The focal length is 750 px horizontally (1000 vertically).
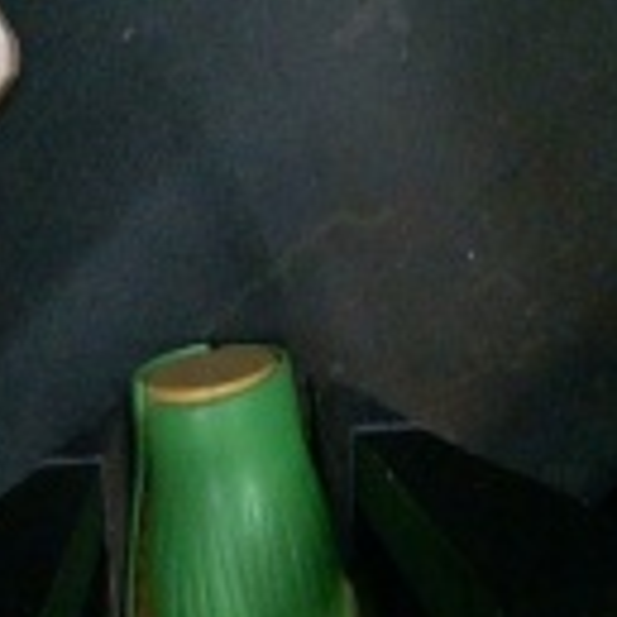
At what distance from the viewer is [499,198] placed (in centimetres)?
16.0

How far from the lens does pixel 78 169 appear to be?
149 mm

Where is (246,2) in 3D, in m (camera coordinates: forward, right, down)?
(0.148, -0.012, -0.045)

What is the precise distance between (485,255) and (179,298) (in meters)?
0.064

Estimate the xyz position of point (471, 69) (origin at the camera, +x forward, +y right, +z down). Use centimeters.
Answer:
(15.5, 3.2, -3.6)

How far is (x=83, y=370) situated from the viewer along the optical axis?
0.156 m

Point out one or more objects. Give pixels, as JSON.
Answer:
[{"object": "corn", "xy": [241, 542]}]

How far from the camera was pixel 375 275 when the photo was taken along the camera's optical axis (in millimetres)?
160

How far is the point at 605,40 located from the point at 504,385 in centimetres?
5.6

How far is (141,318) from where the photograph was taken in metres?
0.155

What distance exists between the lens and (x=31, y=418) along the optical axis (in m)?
0.157

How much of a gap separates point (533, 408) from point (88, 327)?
0.096 m

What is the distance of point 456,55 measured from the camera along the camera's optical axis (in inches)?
6.07

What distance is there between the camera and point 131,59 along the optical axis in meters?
0.147

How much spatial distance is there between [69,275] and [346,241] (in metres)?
0.058
